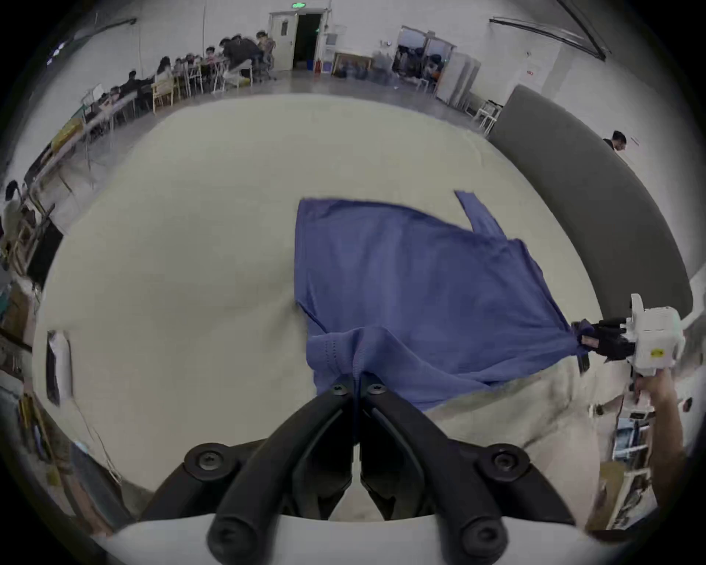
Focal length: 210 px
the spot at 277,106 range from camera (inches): 24.9
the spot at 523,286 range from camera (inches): 13.3
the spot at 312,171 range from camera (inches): 16.1
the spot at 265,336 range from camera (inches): 9.4
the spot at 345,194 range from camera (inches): 15.3
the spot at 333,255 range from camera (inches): 12.3
